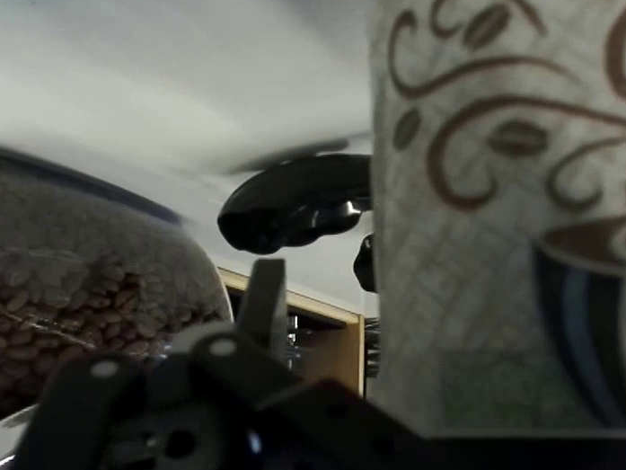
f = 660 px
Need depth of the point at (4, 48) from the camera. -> 21.1 cm
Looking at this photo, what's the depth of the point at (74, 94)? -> 23.7 cm
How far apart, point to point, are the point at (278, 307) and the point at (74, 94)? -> 14.4 cm
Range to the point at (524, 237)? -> 11.0 cm
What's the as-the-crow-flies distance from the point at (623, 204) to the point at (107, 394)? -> 8.7 cm
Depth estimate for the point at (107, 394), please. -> 10.2 cm
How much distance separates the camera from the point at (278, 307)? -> 13.4 cm
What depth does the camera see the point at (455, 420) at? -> 11.9 cm
